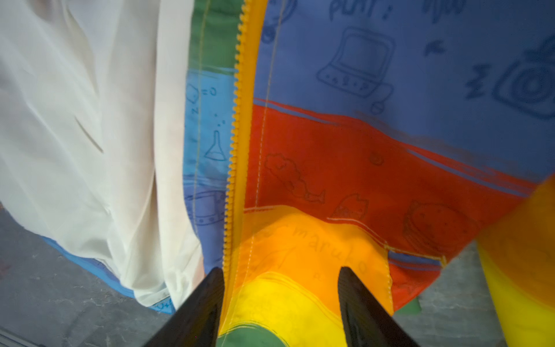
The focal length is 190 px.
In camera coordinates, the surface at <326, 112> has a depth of 8.2 centimeters.
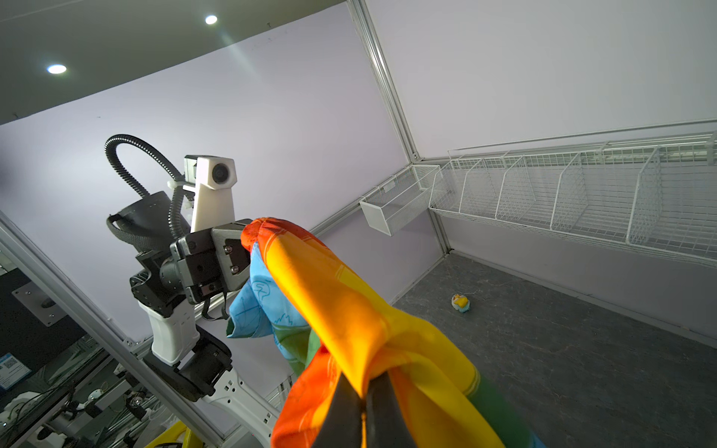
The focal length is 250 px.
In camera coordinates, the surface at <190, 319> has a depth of 47.5 centimeters.
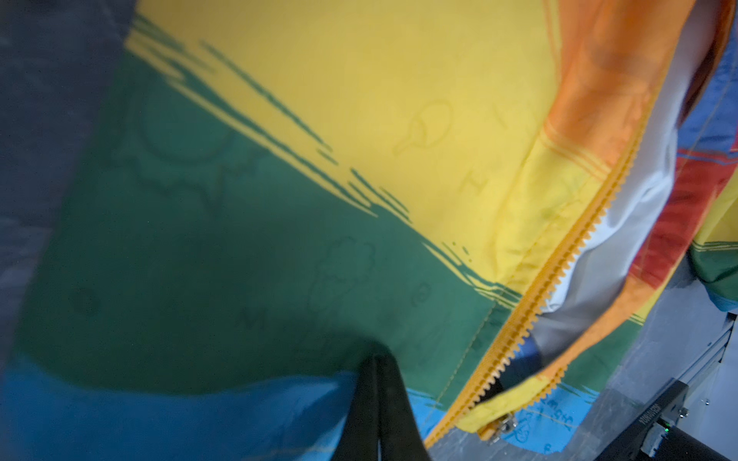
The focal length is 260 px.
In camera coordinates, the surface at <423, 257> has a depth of 8.1 centimeters.
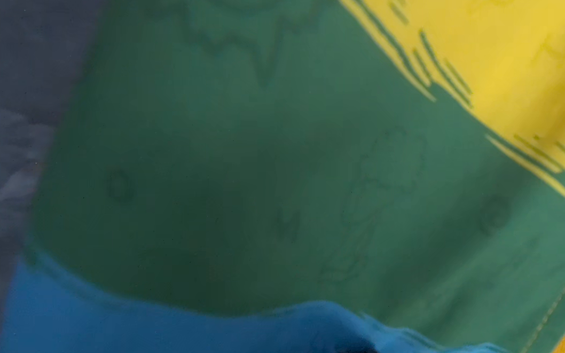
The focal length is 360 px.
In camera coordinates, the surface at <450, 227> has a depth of 7.5 centimeters.
